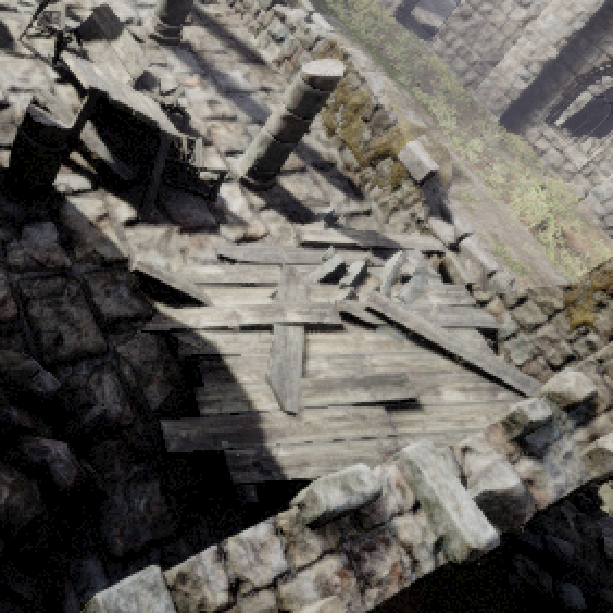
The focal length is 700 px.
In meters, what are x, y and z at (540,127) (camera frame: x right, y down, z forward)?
(7.19, -5.75, 22.74)

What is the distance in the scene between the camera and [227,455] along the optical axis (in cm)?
701

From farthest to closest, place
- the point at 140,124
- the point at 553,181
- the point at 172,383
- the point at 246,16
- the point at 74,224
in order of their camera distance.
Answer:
the point at 553,181
the point at 246,16
the point at 140,124
the point at 74,224
the point at 172,383

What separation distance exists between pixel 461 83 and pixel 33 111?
772 inches

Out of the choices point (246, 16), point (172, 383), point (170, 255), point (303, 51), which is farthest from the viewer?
point (246, 16)

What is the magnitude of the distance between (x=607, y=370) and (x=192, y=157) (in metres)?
5.93

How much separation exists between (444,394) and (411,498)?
131 inches

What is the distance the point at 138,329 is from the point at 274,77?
291 inches

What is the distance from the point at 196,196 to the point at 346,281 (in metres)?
2.46

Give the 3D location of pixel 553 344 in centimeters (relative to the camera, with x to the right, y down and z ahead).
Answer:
(334, 45, 1052)

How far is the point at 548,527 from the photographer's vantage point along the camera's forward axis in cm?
1181

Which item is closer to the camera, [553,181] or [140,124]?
[140,124]

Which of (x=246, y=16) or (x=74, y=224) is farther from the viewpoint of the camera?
(x=246, y=16)

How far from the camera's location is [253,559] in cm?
460

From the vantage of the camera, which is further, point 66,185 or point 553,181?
point 553,181

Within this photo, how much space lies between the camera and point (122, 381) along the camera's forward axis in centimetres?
726

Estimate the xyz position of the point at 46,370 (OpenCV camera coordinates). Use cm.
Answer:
(-262, 64, 680)

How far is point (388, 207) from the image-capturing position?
12.2m

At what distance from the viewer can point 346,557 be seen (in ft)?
16.3

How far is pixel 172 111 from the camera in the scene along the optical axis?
10.4 metres

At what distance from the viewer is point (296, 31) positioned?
13.1 meters

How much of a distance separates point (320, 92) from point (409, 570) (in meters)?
6.41

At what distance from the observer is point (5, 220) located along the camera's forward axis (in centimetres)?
759
